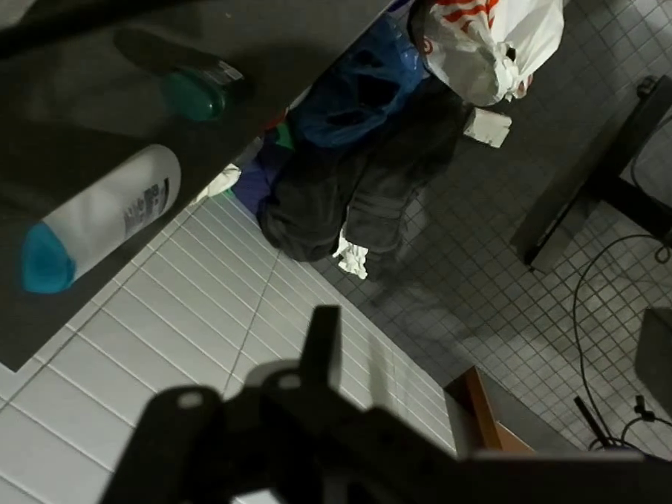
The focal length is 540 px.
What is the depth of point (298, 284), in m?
1.492
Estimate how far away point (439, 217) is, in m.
1.619
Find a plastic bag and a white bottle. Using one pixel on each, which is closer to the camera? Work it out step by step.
Plastic bag: at (374, 65), depth ≈ 111.3 cm
White bottle: at (90, 225), depth ≈ 37.8 cm
Compare the depths: 37.8 < 111.3
Answer: white bottle
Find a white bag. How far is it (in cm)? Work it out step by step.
Location: (473, 28)
Opposite edges: (423, 53), (552, 53)
Size in the image = 552 - 423 = 129 px
True size ≈ 30.2 cm
Distance from the camera = focal length × true size / size in the image = 540 × 30.2 / 129 = 126.4 cm
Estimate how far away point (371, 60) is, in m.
1.127
